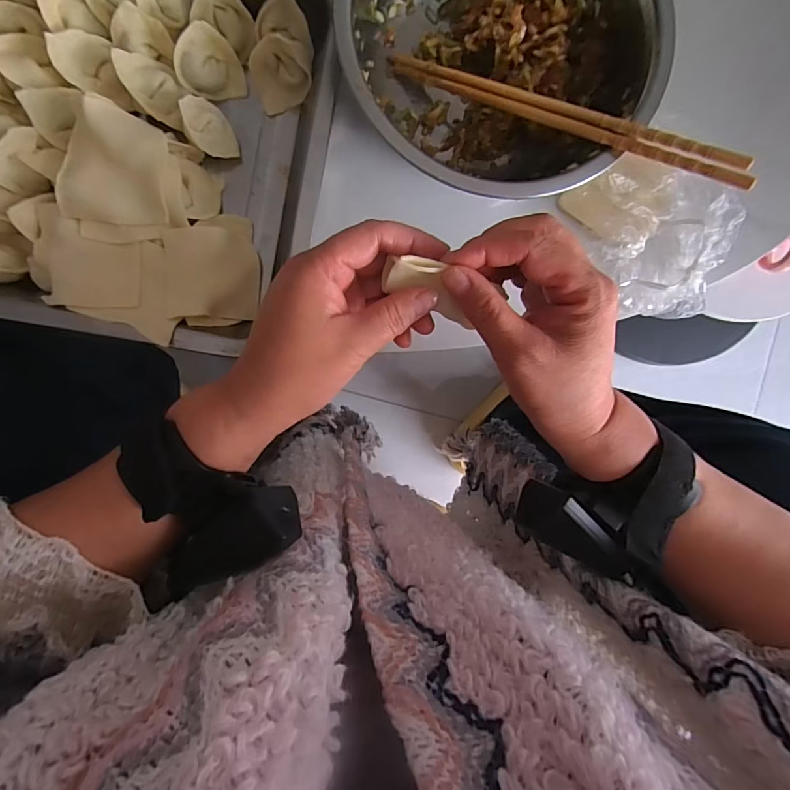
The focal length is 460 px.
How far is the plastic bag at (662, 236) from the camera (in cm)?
33.0
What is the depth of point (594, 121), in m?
0.285
